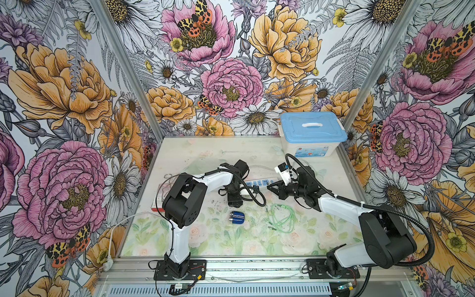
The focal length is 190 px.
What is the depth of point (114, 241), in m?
0.830
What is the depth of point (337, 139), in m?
1.004
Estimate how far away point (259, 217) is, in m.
0.897
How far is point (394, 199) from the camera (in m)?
0.836
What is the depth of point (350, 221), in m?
0.539
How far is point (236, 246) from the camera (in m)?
0.813
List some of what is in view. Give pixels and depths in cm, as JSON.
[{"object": "blue lidded storage box", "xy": [302, 134], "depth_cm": 101.6}]
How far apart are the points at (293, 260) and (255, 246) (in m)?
0.165
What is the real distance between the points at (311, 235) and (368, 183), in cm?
44.9
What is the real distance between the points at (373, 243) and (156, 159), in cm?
108.4
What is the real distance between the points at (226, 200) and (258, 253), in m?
0.281
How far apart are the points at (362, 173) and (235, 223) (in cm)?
76.6
